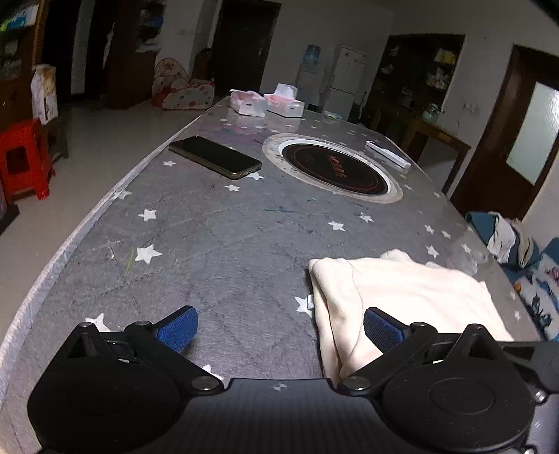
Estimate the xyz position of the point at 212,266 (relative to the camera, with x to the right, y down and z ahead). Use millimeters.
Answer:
(-63, 19, 233)

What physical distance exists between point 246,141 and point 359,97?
4640 millimetres

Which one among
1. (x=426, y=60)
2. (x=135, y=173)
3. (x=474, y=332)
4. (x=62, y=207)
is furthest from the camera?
(x=426, y=60)

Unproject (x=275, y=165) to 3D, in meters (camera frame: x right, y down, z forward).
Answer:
(-0.010, -0.141, 0.441)

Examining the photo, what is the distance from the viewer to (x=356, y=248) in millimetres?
307

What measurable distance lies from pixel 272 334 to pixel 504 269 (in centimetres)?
146.2

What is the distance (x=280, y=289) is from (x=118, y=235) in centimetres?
17.3

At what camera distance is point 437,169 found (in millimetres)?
2424

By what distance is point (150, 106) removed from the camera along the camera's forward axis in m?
2.884

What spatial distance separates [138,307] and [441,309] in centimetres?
28.0

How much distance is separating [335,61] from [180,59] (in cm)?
251.1

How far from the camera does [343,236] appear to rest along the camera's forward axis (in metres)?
0.319

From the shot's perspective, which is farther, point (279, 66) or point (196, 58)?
point (279, 66)

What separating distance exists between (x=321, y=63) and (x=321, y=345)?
494.7 centimetres

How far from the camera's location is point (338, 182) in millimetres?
461

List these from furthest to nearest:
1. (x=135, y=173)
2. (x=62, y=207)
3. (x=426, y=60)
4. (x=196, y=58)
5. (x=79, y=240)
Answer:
(x=196, y=58) > (x=426, y=60) > (x=62, y=207) > (x=135, y=173) > (x=79, y=240)

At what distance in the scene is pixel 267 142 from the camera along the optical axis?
0.527m

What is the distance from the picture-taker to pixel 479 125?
1.755m

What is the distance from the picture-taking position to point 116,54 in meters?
2.193

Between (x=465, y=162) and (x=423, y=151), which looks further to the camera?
(x=423, y=151)

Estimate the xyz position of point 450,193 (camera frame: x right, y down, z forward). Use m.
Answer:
(1.734, -0.535, 2.215)

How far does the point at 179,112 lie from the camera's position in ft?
9.147

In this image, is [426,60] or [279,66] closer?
[426,60]
